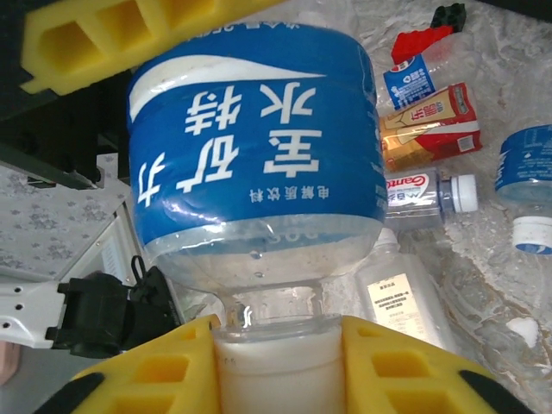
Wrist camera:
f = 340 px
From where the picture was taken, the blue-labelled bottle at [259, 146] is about 2.6 in away.
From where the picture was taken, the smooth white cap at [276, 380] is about 2.8 in away.
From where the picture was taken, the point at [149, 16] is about 2.5 in away.
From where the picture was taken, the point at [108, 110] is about 5.2 in away.
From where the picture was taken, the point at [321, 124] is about 2.7 in away.
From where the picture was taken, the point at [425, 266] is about 12.4 in away.
